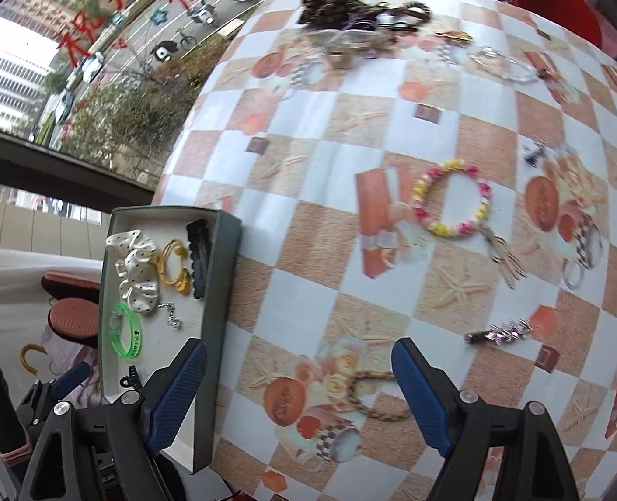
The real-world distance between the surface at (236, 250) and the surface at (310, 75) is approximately 22 cm.
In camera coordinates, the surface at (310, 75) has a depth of 27 cm.
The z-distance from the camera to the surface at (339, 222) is 23 cm.
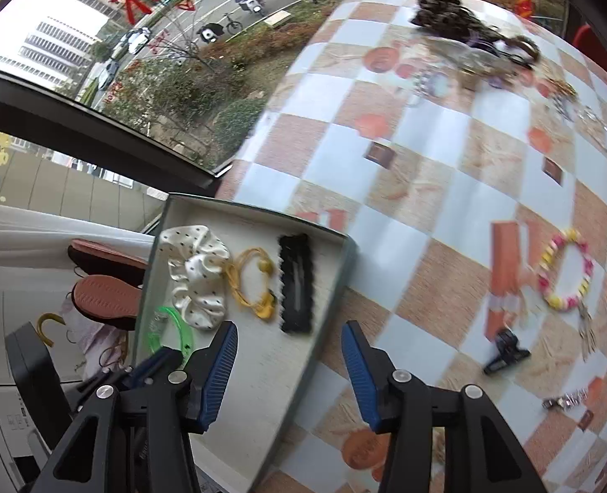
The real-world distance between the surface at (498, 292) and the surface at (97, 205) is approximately 375 cm.
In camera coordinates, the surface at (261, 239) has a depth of 23 cm.
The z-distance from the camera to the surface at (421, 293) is 18 cm.
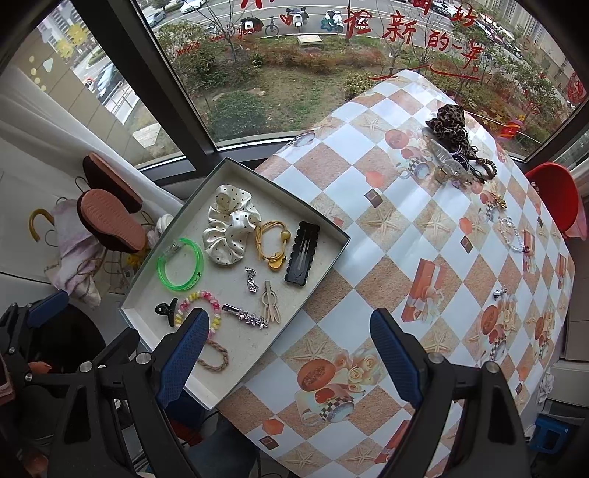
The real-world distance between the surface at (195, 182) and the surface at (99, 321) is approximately 76 cm.
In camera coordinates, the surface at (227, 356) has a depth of 27 cm.
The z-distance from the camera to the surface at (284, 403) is 26 cm.
